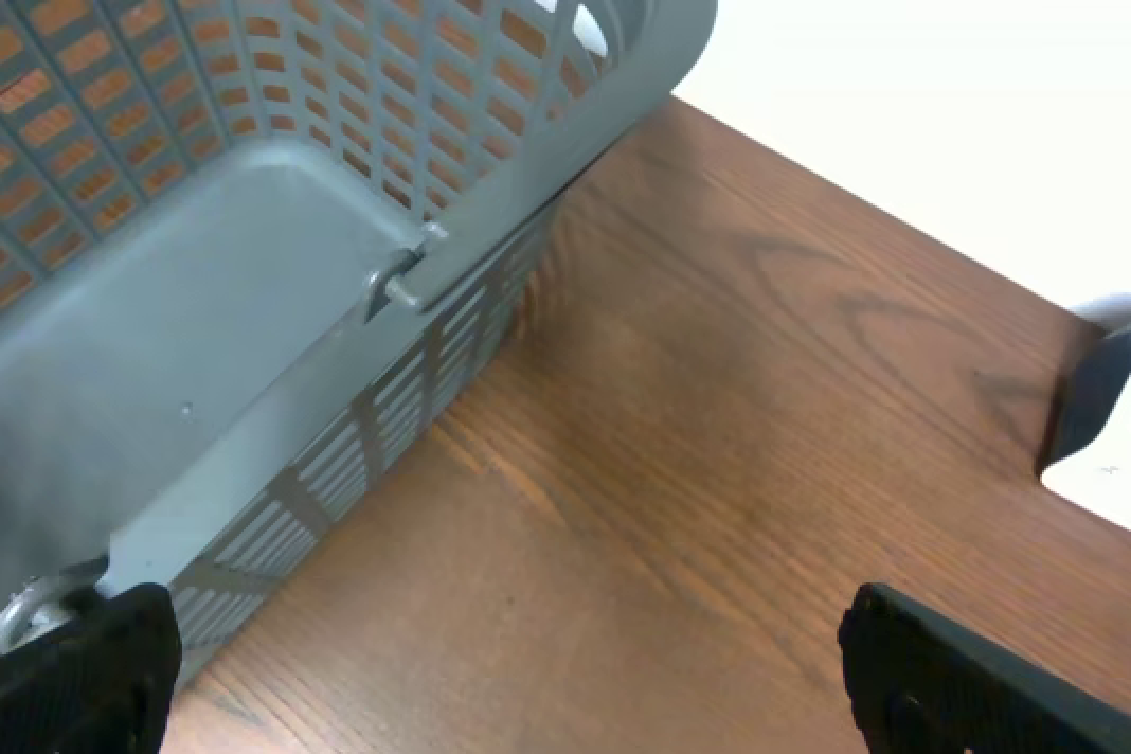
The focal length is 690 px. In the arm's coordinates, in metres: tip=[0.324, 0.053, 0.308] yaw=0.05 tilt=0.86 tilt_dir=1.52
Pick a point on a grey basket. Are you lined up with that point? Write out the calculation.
Grey basket: at (187, 204)
Going straight down, the gripper lands at: (437, 662)
Error right in the picture: about -0.177 m
Error up in the picture: about 0.276 m
Picture right, in the arm's axes = (cos(yaw), sin(yaw)) = (cos(0.05), sin(0.05)) = (0.999, 0.050)
Picture up, in the arm's axes = (-sin(yaw), cos(yaw)) = (-0.050, 0.999)
Move = error right * picture right + error up * picture up = -0.177 * (0.999, 0.050) + 0.276 * (-0.050, 0.999) = (-0.191, 0.267) m
Target = tip + move = (0.324, 0.053) + (-0.191, 0.267) = (0.133, 0.320) m
Length of the move = sqrt((-0.191)^2 + 0.267^2) = 0.328 m
Lined up (within 0.02 m)? 0.328 >= 0.02, so no
